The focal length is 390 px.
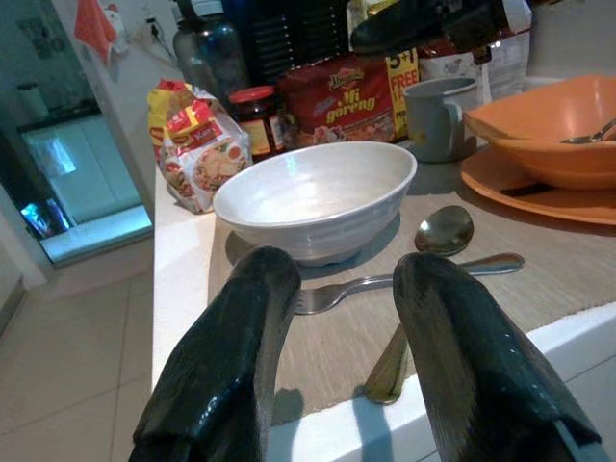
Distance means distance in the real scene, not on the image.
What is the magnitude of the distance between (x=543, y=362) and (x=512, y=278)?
0.217m

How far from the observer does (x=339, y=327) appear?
25.0 cm

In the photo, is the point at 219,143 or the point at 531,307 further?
the point at 219,143

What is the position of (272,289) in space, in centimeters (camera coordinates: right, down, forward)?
(-0.8, 1.2, 8.2)

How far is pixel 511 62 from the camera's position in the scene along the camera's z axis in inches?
21.68

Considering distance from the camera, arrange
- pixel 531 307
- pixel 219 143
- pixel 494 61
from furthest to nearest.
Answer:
pixel 494 61 > pixel 219 143 > pixel 531 307

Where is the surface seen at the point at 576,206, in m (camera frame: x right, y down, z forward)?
(0.208, -0.018, 0.304)

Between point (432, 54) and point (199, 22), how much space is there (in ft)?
1.033

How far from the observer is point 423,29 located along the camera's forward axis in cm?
27.2

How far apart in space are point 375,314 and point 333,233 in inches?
2.46

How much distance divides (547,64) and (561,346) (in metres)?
0.504

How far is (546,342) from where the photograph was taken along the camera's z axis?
20.9 cm

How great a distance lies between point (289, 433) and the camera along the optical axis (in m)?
0.193

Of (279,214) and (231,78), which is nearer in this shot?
(279,214)

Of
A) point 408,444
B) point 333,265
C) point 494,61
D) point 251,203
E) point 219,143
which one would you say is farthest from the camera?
point 494,61

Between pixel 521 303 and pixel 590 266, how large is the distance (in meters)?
0.060

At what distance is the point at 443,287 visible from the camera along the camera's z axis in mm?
77

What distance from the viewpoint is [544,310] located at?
0.227 metres

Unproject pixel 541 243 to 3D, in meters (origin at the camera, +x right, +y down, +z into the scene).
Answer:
(0.168, 0.010, 0.283)

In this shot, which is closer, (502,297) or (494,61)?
(502,297)

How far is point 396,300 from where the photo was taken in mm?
111

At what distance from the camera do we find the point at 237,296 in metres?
0.073
